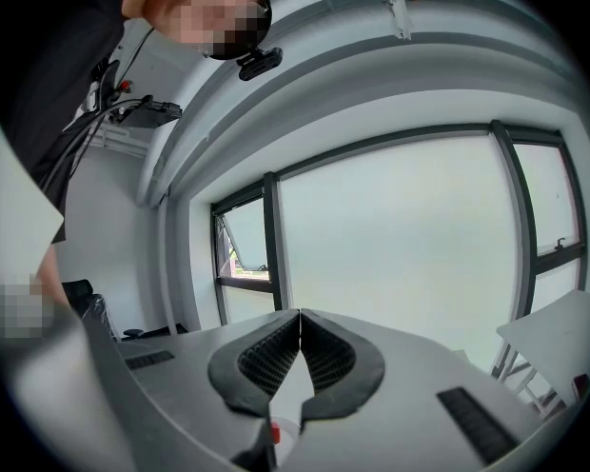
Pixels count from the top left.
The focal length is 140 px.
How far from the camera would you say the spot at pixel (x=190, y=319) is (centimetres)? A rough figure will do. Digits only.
135
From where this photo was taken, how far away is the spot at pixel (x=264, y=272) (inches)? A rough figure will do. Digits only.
51
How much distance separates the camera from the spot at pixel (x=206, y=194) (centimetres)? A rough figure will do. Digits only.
122
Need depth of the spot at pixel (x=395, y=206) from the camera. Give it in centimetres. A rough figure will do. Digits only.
68
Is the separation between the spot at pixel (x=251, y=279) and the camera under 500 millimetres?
No
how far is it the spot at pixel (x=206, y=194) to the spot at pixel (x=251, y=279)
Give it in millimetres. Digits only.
895
